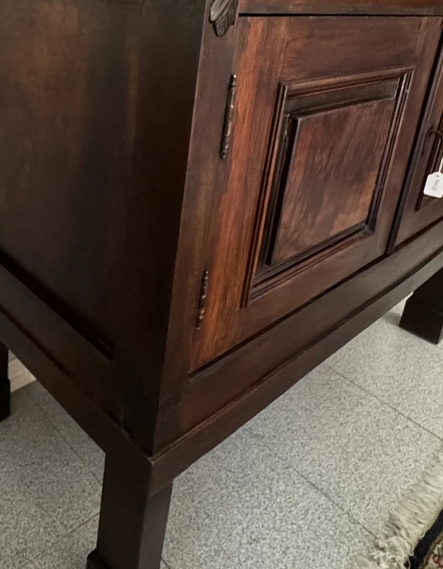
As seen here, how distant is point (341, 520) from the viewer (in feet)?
3.50

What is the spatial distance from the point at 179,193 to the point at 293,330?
14.2 inches

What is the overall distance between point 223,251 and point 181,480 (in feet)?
1.98

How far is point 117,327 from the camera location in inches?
27.0

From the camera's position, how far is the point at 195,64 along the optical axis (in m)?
0.51

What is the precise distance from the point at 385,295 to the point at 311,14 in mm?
594

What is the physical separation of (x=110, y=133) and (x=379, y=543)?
0.79m

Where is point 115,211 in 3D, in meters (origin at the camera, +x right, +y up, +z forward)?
(-0.11, 0.08, 0.65)

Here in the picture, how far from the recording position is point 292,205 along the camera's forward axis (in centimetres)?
73

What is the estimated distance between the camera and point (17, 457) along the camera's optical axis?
42.5 inches

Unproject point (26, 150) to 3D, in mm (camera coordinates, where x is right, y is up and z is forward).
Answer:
(-250, 173, 780)

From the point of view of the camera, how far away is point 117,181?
0.64 m

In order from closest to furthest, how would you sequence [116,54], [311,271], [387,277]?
1. [116,54]
2. [311,271]
3. [387,277]

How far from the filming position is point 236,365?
76 cm

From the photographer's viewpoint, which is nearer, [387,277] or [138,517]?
[138,517]

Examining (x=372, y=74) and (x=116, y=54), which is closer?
(x=116, y=54)

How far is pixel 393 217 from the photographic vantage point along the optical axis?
1021 millimetres

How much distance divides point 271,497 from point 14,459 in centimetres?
46

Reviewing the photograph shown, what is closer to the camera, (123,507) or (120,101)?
(120,101)

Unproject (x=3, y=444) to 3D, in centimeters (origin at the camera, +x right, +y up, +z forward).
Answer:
(-40, -29, 110)

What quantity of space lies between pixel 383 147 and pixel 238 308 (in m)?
0.35

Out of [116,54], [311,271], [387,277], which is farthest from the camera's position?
[387,277]

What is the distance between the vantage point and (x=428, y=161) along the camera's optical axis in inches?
41.0
